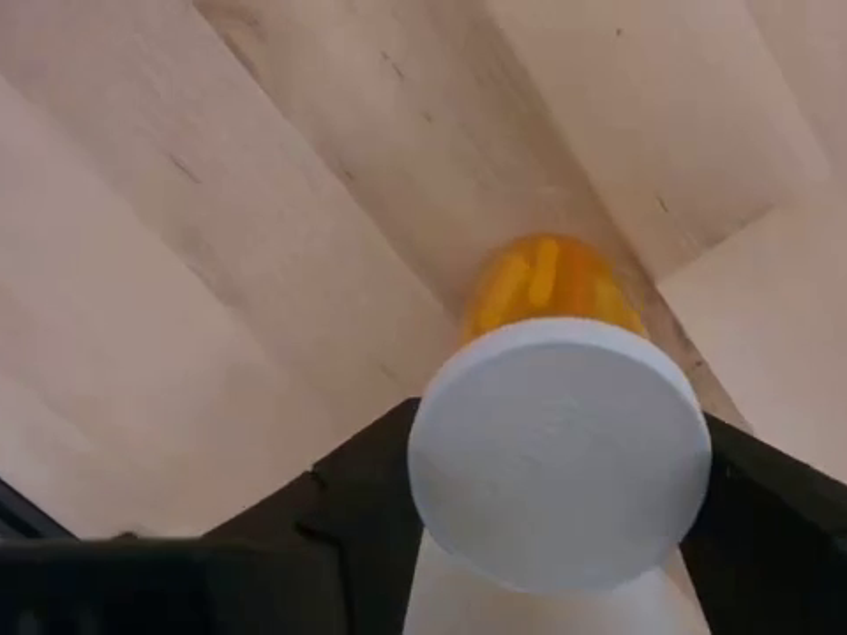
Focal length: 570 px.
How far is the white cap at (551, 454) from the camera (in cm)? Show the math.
Physical size ≈ 4.1 cm
Edges: (410, 464), (708, 444)
Size in the image = √((708 − 410)² + (464 − 444)²) = 299 px
Depth = focal length × physical size ÷ size in the image = 570 × 4.1 ÷ 299 = 7.8 cm
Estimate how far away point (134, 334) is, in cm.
15.0
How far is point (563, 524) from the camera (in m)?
0.082
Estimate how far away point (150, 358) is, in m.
0.153
